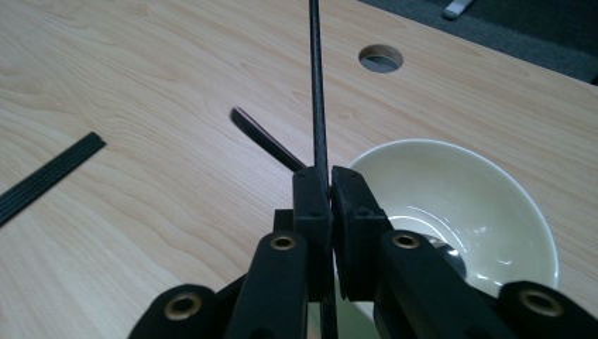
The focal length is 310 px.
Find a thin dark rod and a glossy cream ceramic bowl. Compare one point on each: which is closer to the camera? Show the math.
Thin dark rod: at (318, 85), depth ≈ 12.6 cm
Glossy cream ceramic bowl: at (459, 205), depth ≈ 20.7 cm
Comparison: 12.6 < 20.7
Closer: thin dark rod
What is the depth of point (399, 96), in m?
0.313
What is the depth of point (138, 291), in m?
0.222
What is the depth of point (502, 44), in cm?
130.2
